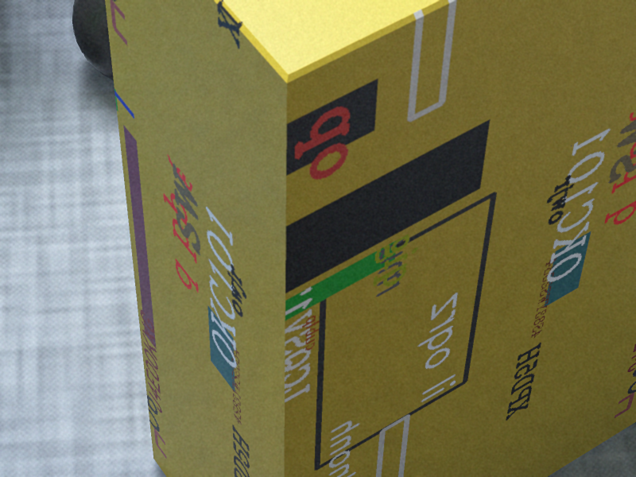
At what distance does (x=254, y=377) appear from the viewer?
36.8cm

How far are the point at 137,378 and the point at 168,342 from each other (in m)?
0.08

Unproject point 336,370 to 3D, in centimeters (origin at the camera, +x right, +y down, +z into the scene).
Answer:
(0.4, 2.6, 36.2)

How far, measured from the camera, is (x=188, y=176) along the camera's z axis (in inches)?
13.63

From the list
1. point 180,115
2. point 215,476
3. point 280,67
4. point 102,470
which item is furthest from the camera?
point 102,470

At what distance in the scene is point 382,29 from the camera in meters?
0.29

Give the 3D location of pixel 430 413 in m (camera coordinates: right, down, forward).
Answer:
(0.025, 0.038, 0.404)

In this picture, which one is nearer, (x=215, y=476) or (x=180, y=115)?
(x=180, y=115)

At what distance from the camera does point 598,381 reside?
449mm

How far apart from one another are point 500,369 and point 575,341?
0.02m

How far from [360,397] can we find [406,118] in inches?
3.34

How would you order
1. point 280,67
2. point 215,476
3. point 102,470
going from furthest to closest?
point 102,470
point 215,476
point 280,67

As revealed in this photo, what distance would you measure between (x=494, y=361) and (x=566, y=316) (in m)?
0.02

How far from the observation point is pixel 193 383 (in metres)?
0.41

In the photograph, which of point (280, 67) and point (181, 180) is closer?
point (280, 67)

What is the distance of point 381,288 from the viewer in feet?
1.15

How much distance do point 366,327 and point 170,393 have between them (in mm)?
88

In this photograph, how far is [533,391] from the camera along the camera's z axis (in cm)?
42.9

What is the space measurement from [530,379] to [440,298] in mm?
65

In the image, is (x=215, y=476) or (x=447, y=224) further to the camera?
(x=215, y=476)

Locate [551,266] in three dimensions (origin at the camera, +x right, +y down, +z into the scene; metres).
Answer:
(0.049, 0.006, 0.387)

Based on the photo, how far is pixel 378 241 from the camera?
0.34 metres

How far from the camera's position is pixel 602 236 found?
0.39 m
